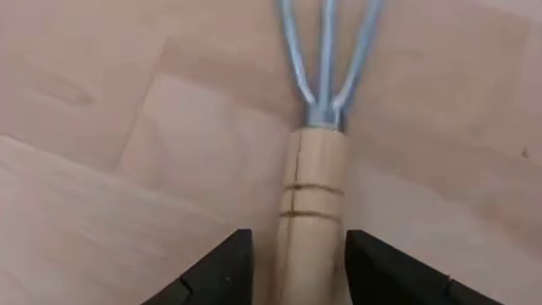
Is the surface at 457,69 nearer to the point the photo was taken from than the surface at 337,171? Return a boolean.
false
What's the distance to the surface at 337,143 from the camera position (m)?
approx. 0.109m
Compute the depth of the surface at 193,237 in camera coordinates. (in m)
approx. 0.111m
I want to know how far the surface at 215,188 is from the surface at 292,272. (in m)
approx. 0.034m
